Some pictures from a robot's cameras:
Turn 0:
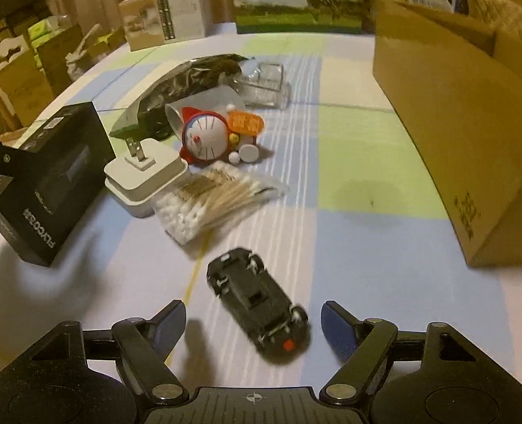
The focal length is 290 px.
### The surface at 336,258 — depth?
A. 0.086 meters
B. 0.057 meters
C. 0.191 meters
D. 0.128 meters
C. 0.191 meters

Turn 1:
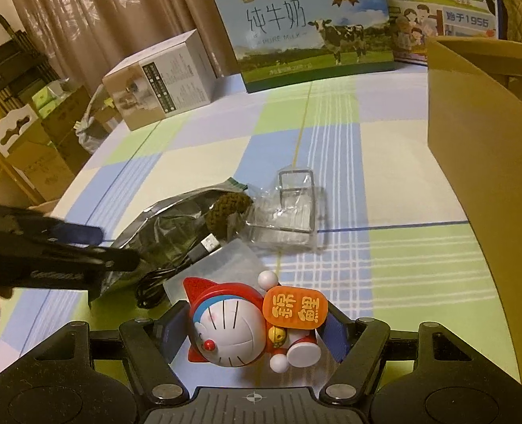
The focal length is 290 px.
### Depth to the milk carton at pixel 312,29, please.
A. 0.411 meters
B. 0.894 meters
A. 0.411 meters

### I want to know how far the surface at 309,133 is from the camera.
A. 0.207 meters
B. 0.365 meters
B. 0.365 meters

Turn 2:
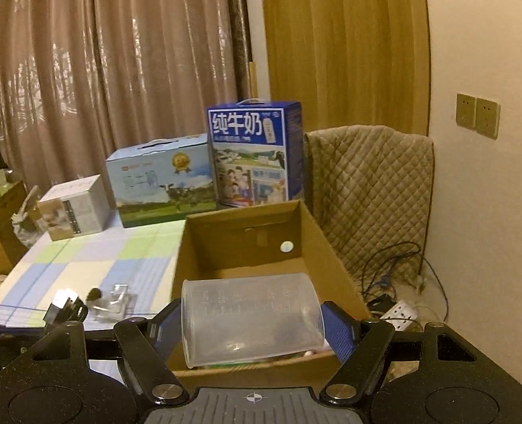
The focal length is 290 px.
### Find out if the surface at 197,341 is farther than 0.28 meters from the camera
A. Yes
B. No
B. No

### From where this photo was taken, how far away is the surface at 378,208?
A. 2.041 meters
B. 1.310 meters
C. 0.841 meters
C. 0.841 meters

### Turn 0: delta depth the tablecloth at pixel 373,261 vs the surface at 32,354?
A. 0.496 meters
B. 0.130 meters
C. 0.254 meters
B. 0.130 meters

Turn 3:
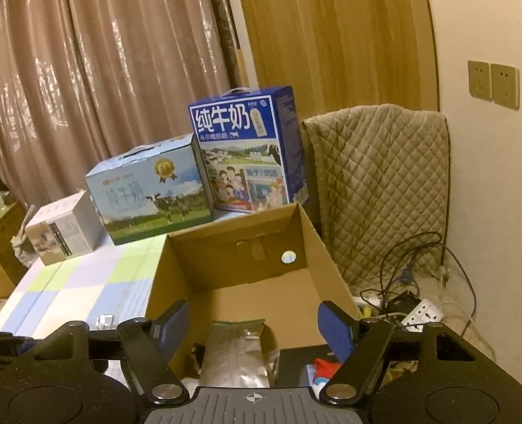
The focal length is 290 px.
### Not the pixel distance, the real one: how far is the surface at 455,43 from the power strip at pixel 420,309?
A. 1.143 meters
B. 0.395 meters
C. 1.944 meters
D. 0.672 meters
D. 0.672 meters

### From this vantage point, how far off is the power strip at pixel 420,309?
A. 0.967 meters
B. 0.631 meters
B. 0.631 meters

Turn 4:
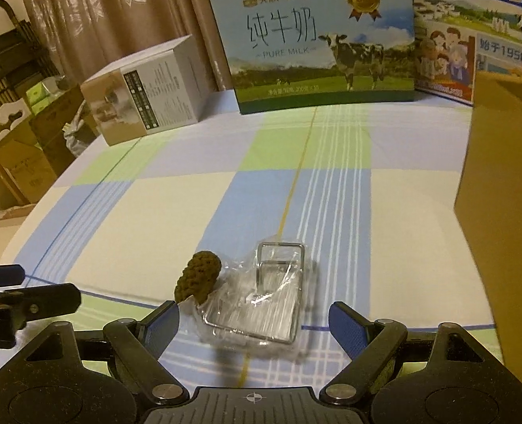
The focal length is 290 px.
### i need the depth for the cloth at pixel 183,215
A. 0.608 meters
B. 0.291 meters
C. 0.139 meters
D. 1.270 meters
B. 0.291 meters

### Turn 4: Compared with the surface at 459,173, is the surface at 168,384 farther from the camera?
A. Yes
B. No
B. No

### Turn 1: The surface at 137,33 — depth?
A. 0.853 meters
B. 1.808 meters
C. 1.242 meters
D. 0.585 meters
C. 1.242 meters

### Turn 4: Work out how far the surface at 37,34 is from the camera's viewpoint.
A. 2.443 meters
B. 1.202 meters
B. 1.202 meters

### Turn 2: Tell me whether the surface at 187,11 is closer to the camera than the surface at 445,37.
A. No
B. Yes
A. No

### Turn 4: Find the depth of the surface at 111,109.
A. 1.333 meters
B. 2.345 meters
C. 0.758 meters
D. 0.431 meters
D. 0.431 meters

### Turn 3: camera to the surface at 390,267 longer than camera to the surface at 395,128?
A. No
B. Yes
B. Yes

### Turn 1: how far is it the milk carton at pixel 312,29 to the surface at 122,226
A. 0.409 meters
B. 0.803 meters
A. 0.409 meters

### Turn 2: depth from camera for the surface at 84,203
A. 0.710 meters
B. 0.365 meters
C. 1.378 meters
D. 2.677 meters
A. 0.710 meters

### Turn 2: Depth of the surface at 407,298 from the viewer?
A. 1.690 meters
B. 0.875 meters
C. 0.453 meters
B. 0.875 meters

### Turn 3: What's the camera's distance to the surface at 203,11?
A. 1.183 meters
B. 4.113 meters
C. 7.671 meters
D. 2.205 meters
A. 1.183 meters

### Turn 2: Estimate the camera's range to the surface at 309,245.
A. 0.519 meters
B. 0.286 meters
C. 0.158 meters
A. 0.519 meters

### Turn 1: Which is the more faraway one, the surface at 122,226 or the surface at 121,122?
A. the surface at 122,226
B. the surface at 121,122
B. the surface at 121,122

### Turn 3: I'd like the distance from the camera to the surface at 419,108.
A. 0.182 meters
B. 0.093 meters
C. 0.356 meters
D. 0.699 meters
D. 0.699 meters

